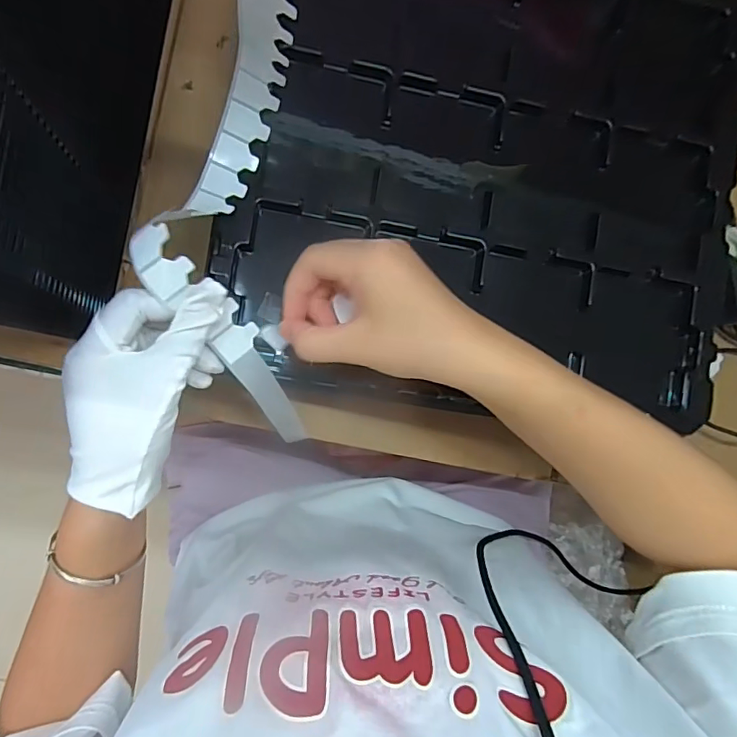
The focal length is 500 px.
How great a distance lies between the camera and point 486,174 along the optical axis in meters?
0.381

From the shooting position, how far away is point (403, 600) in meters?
0.306

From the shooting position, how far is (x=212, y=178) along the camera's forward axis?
335 millimetres

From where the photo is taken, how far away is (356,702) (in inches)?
9.29

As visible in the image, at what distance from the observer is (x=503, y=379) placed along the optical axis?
0.941 feet

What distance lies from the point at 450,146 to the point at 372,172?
0.206 ft

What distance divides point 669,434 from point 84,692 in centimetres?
40.6

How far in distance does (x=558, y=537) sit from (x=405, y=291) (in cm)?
78.4

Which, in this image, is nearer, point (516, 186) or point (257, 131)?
point (257, 131)

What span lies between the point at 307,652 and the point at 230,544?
0.770 ft

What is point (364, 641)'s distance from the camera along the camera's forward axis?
27.0 centimetres

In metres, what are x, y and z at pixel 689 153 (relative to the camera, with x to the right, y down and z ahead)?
(0.238, -0.158, 0.414)

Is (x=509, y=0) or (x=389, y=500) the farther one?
(x=389, y=500)

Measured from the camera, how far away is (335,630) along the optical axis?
275 mm

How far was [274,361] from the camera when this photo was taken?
1.113 ft

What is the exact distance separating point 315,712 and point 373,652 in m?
0.045

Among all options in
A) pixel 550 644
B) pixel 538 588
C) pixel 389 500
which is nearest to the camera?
pixel 550 644

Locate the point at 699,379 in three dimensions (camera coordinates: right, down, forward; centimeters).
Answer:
(24.2, 1.1, 39.4)

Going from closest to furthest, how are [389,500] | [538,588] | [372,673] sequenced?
[372,673] < [538,588] < [389,500]

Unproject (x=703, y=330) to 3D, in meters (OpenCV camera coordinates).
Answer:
(0.243, -0.025, 0.395)

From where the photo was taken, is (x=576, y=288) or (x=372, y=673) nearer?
(x=372, y=673)

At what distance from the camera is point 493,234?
0.371 metres
